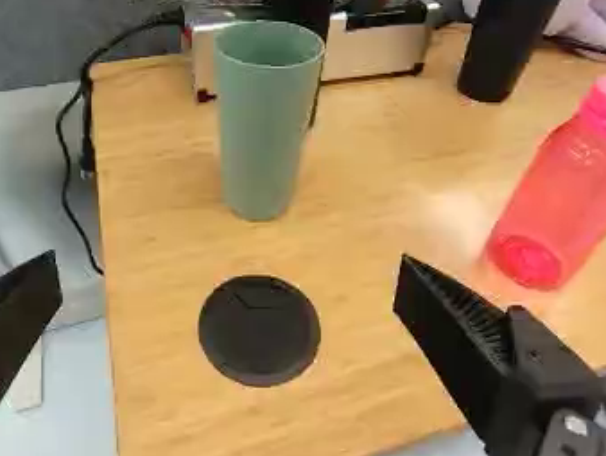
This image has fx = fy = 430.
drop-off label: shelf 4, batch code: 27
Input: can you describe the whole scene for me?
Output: a light wooden desk holds a green cup, a translucent pink bottle and a dark cup-like object, with a silvery metal item near the back. there's a round black cover set in the desktop, and a black cable hangs by the left edge. black gripper fingers show at both sides of the view.
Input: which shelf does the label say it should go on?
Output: it should go on shelf 4.
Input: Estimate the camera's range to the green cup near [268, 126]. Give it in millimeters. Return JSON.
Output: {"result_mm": 332}
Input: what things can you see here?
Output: a green cup, a pink bottle, dark cup-like objects, a round black desk cover, a silvery metal item, a black cable and gripper fingers on a wooden desk.
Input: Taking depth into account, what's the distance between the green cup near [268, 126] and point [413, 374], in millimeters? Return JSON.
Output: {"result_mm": 209}
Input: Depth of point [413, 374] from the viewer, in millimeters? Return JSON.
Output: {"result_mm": 339}
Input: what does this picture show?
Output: it shows a gripper's view of a wooden desk with a green cup, a pink bottle and a few other items on it.
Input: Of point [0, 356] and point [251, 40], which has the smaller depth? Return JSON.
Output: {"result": "point [0, 356]"}
